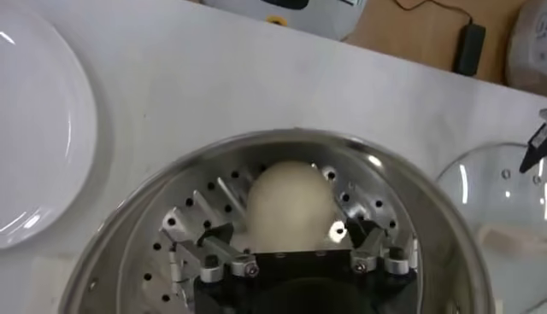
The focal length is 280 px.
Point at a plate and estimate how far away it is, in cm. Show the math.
Position in the image: (48, 113)
Edges: (48, 23), (48, 225)
Size in pixels = 225 - 23 = 202 px
True size ≈ 24.3 cm
Depth = focal length * true size / size in pixels = 280 * 24.3 / 202 = 33.7 cm
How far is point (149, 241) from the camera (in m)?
0.23
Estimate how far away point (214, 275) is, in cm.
14.1
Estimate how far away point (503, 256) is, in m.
0.44
